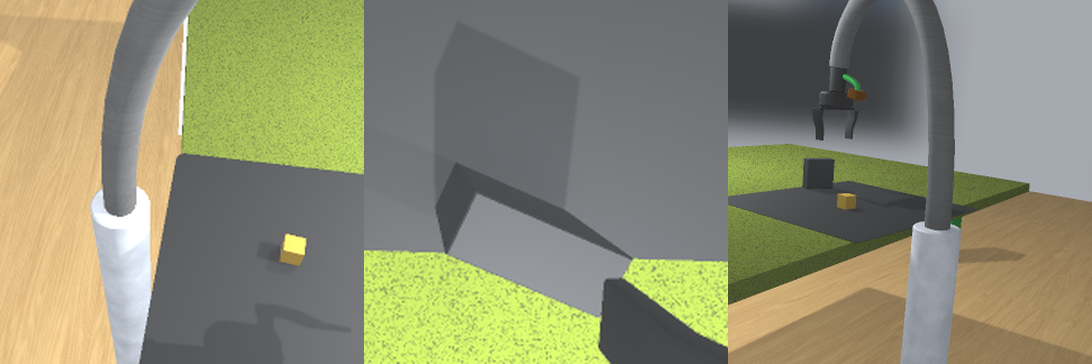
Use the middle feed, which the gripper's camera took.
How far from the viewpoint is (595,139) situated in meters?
0.251

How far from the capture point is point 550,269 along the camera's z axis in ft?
0.571

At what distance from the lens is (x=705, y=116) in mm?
268

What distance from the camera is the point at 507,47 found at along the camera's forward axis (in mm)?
224

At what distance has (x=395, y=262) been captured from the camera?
22.9cm

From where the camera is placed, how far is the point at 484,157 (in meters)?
0.232

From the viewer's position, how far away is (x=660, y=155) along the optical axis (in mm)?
265

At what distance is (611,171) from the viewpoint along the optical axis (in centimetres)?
25.8

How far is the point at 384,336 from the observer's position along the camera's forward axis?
23.6 centimetres
